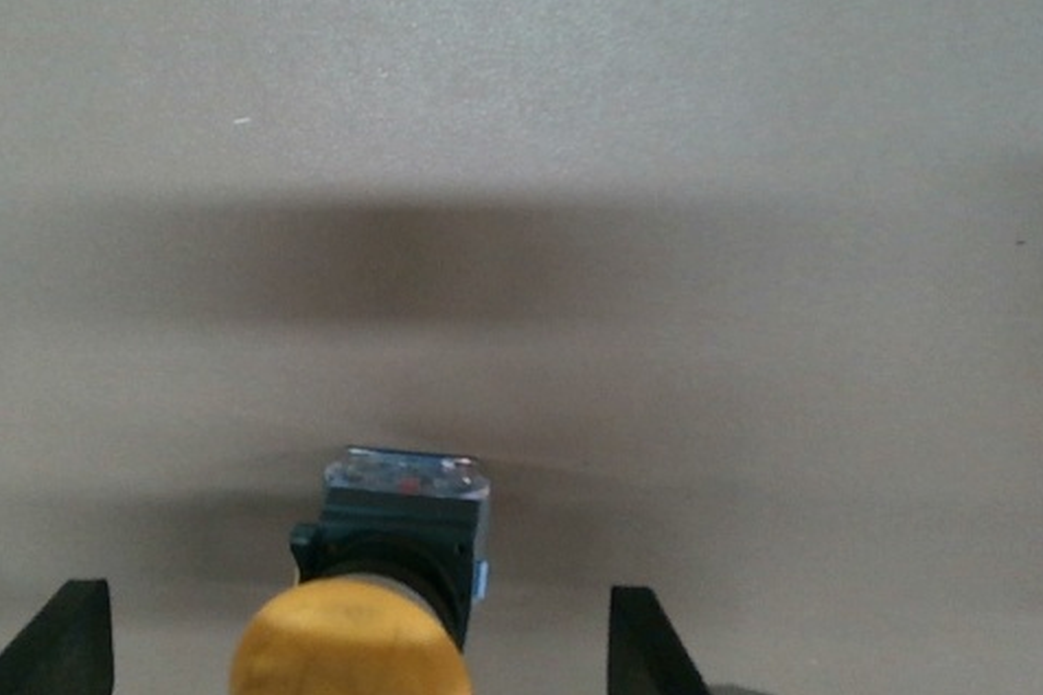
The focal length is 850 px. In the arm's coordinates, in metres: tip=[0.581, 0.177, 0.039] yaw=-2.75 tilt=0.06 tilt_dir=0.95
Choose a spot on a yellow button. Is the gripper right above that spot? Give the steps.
Yellow button: pixel (351, 691)
Spot straight below the gripper: (368, 608)
Gap right in the picture ≈ 0.001 m
Gap up in the picture ≈ 0.005 m, ignoring height (the point only appears below the landing spot because of the viewpoint)
Picture right, in the arm's axes = (cos(yaw), sin(yaw)) = (cos(-2.75), sin(-2.75)) = (-0.924, -0.382)
Picture up, in the arm's axes = (-sin(yaw), cos(yaw)) = (0.382, -0.924)
Move = gap right · picture right + gap up · picture up = 0.001 · (-0.924, -0.382) + 0.005 · (0.382, -0.924) = (0.001, -0.005) m
Target = tip + move = (0.581, 0.177) + (0.001, -0.005) = (0.582, 0.172) m
Length of the move = √(0.001² + (-0.005)²) = 0.005 m
Lined up (within 0.02 m)? 0.005 < 0.02, so yes
